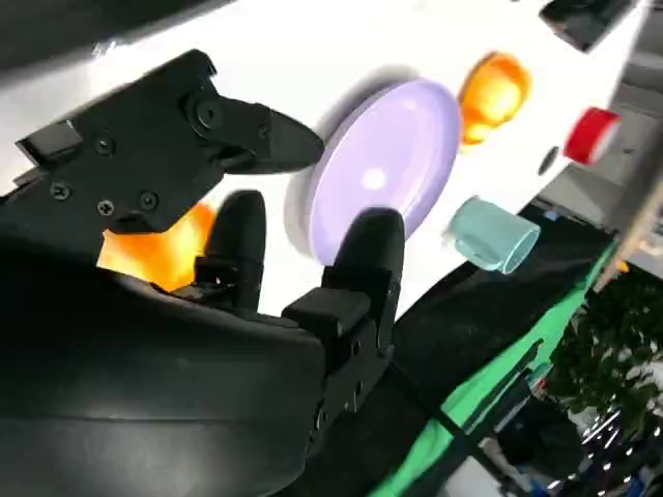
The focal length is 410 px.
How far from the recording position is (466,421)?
1017 millimetres

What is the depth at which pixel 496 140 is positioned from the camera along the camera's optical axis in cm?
51.9

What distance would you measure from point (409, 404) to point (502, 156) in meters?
0.550

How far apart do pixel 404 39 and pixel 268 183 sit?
15.5 cm

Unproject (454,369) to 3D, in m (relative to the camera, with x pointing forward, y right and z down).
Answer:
(0.909, 0.275, 0.262)

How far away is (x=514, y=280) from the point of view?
1024mm

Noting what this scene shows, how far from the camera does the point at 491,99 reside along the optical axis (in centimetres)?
39.7

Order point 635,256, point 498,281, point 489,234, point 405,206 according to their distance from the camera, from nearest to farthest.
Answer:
point 405,206 < point 489,234 < point 498,281 < point 635,256

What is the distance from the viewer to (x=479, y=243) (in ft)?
1.770

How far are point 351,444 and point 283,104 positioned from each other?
73.9cm

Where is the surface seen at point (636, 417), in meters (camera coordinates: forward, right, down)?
(3.567, 2.707, 1.472)

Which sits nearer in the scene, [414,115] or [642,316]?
[414,115]

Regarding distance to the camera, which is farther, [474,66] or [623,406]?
[623,406]

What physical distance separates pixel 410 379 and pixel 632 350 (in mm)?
3719

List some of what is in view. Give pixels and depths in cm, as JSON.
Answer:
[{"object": "plate", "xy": [388, 167], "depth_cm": 38.7}]

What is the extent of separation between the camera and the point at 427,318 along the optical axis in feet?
3.143

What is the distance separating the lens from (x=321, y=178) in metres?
0.305

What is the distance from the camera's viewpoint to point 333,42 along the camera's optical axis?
27.0cm
